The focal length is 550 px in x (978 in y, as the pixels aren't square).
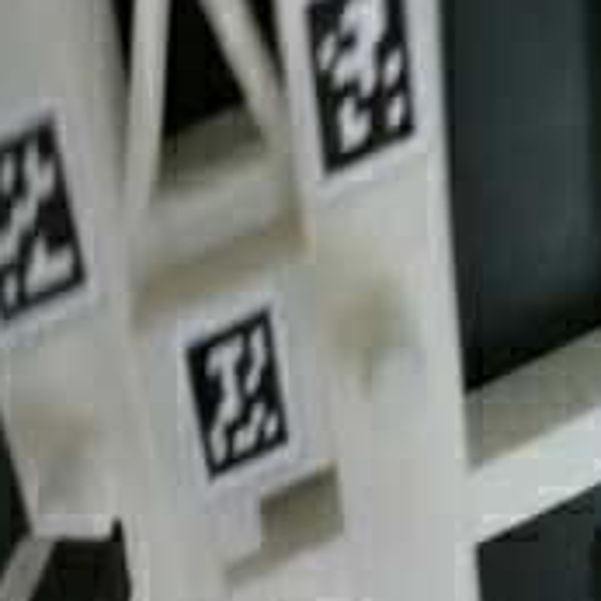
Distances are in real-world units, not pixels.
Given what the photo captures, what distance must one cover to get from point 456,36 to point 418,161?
10.6cm

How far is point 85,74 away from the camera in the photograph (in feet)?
0.373

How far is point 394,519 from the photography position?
13.1 centimetres

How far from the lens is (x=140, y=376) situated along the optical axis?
12.3 centimetres

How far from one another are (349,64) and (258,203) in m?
0.028

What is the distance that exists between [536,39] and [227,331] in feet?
0.484

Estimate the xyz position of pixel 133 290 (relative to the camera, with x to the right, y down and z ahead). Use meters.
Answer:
(-0.037, -0.001, 0.124)

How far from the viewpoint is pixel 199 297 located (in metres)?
0.121

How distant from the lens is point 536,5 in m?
0.202

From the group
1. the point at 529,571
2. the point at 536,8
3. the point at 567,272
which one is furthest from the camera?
the point at 529,571

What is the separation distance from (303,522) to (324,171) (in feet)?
0.421

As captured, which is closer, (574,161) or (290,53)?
(290,53)

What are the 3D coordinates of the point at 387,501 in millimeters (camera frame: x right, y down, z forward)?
(21, 27, 130)

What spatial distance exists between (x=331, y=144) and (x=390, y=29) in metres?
0.017

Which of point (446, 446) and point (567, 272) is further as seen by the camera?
point (567, 272)

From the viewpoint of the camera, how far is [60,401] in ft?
0.405

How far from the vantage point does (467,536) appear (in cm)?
13.3

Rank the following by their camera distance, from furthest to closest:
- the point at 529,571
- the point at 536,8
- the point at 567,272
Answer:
the point at 529,571 → the point at 567,272 → the point at 536,8

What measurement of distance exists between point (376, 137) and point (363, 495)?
4.8cm

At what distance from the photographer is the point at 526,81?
0.209 meters

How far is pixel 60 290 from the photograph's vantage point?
0.118m

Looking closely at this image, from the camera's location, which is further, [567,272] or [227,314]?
[567,272]

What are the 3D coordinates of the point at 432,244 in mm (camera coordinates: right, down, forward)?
(28, -7, 117)
